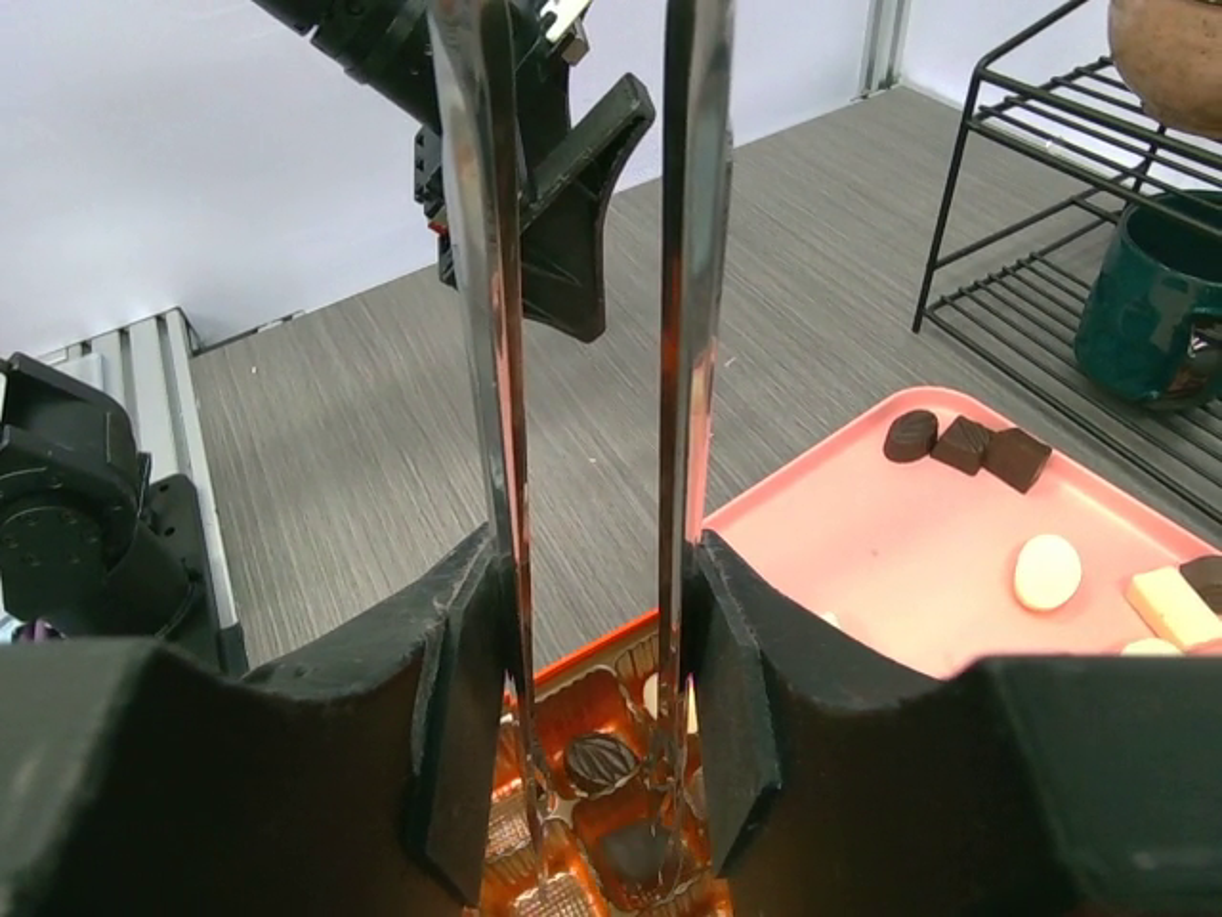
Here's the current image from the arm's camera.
Input: If you were aiming the camera, would you swing it left or right to put the teal mug dead centre?
Output: right
Input: Which way should I slide the picture under the crop box to centre the teal mug, right or left?
Output: left
Input: Which half of the frame is the better place to drop a tool that must not touch the tray at <892, 549>, left or right?
Output: left
